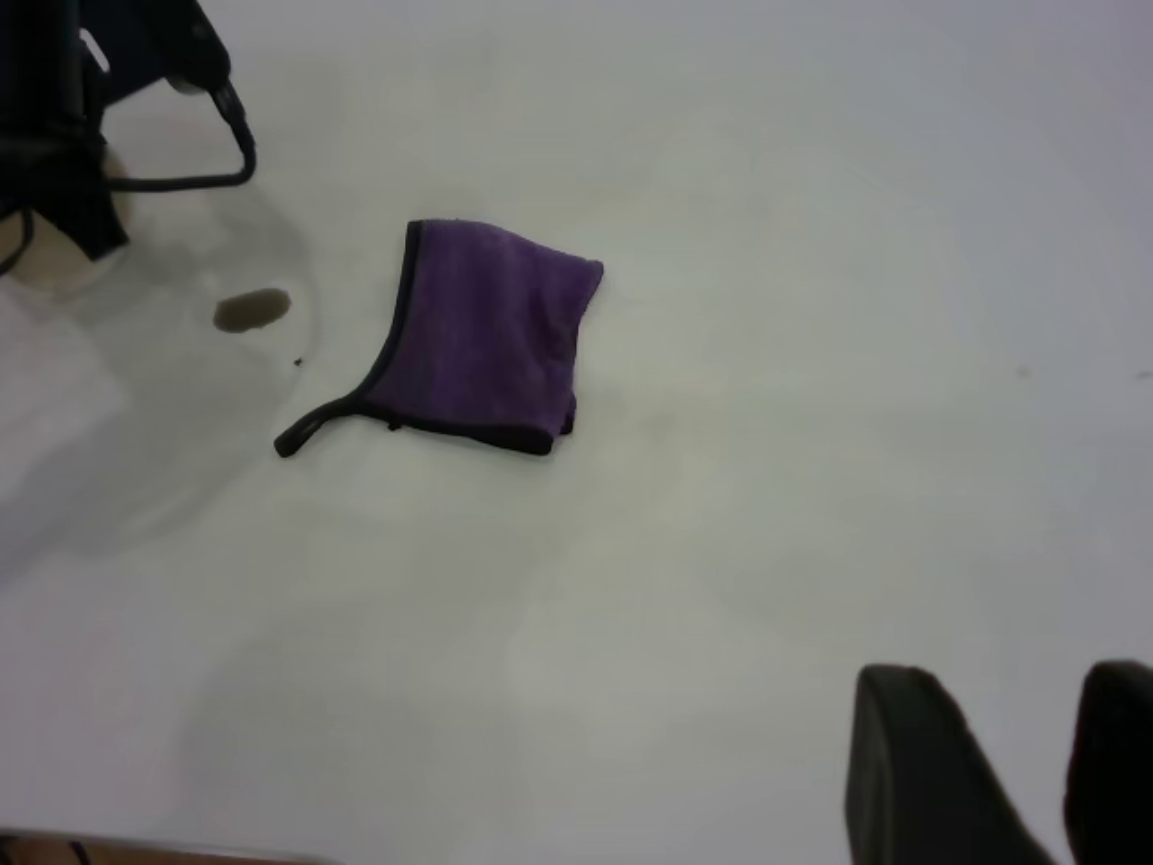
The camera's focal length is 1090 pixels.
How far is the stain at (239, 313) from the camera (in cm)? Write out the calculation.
Actual span: about 4.3 cm
Endpoints: (212, 321), (291, 300)
Span in the image = sqrt((291 - 212)^2 + (321 - 300)^2) = 82 px
Distance from the camera = focal length * actual span / span in the image = 1090 * 4.3 / 82 = 57.2 cm
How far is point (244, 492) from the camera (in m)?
0.537
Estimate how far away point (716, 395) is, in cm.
55.3
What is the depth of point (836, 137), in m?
0.639
